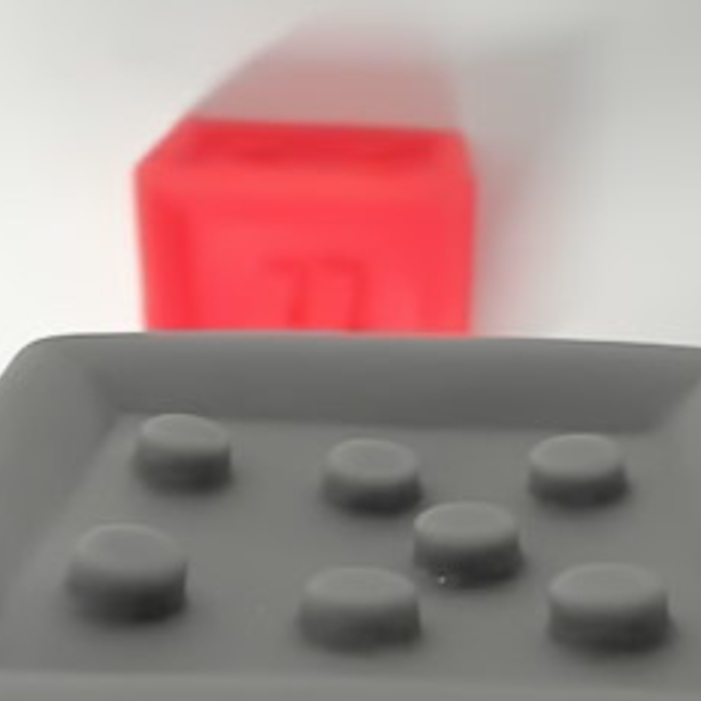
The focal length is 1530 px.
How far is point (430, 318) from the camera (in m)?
0.25
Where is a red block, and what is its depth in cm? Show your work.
Position in the image: (279, 225)
Edge pixels: (139, 221), (472, 226)
Span in the image = sqrt((472 - 139)^2 + (226 - 221)^2) = 333 px
Real span: about 5.3 cm
Distance = focal length * real span / span in the image = 1530 * 5.3 / 333 = 24.4 cm
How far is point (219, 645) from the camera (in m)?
0.08
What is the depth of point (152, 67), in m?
0.29
